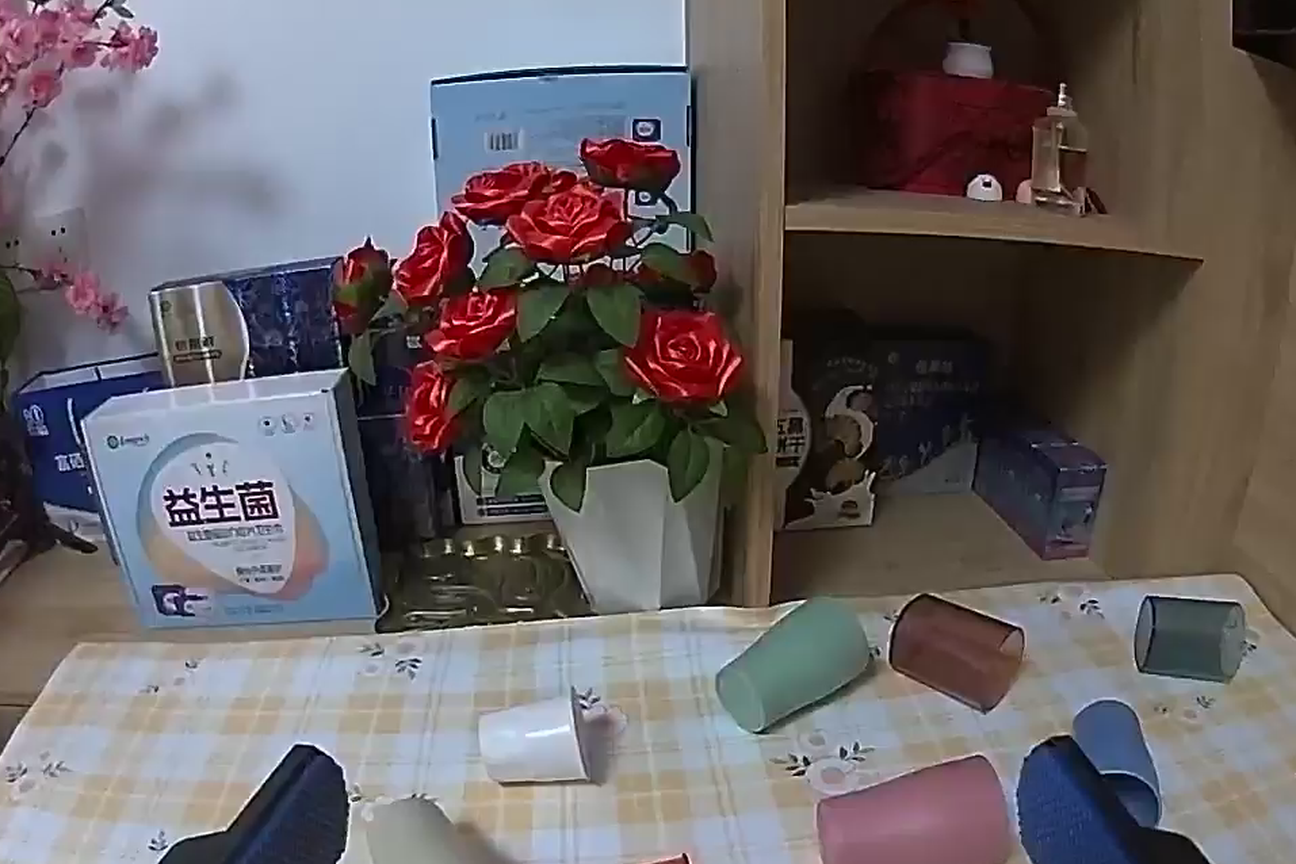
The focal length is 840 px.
To move the beige cup at (415, 851) farther from the middle of the picture, which way would it have to go, left or right?
(A) left
(B) right
Answer:
A
If the aim is to nudge the pink cup at (941, 821) so it ends up further from the beige cup at (415, 851), should the gripper contact the pink cup at (941, 821) on its left or right side from the camera's perspective?
(A) right
(B) left
Answer:
B
Sweeping the pink cup at (941, 821) away from the white cup at (535, 741) means moving it which way in the image, right or left?
(A) left
(B) right
Answer:
B
Trading the positions of the green cup at (814, 649) and the white cup at (535, 741), which of them, the green cup at (814, 649) or the white cup at (535, 741), moves to the right?
(A) the green cup
(B) the white cup
Answer:
B
